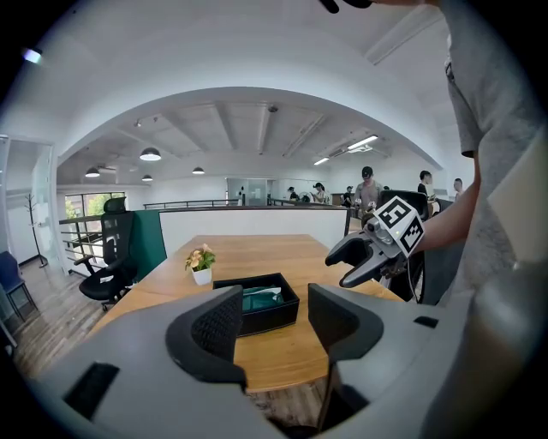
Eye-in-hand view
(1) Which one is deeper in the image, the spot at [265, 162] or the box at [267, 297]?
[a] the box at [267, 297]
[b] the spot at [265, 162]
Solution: b
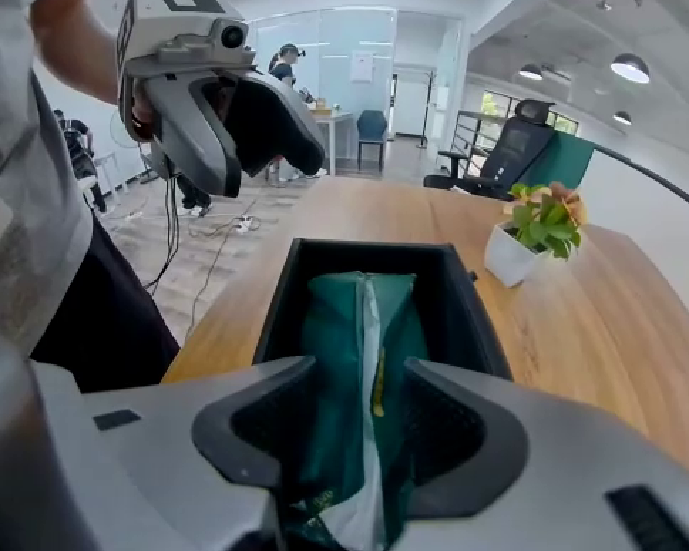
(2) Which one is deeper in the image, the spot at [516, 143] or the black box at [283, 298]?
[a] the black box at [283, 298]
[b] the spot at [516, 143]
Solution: b
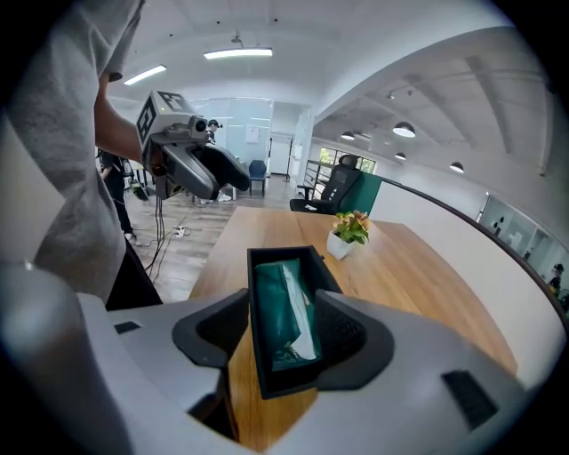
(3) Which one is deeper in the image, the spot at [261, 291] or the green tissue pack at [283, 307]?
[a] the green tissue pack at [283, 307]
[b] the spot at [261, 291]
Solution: b
